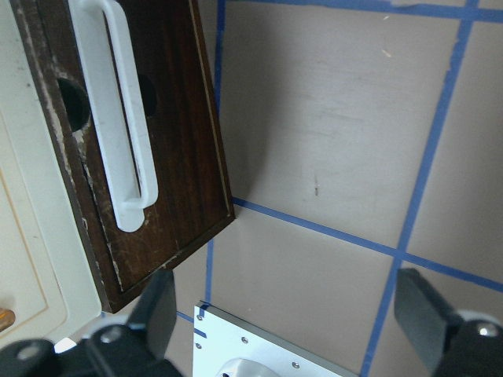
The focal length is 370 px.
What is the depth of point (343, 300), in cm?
44.8
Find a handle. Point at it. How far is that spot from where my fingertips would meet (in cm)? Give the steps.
Where the fingertips would meet: at (284, 276), depth ≈ 15.9 cm
Handle: at (131, 194), depth ≈ 31.1 cm
Forward = object depth − fingertip depth = 31.1 − 15.9 = 15.2 cm
Right of the fingertips ≈ -11.8 cm
Down from the fingertips ≈ -3.3 cm
Total distance = √(forward² + right² + down²) = √(15.2² + (-11.8)² + (-3.3)²) = 19.5 cm
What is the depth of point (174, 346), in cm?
63.8
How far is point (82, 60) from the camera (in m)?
0.273
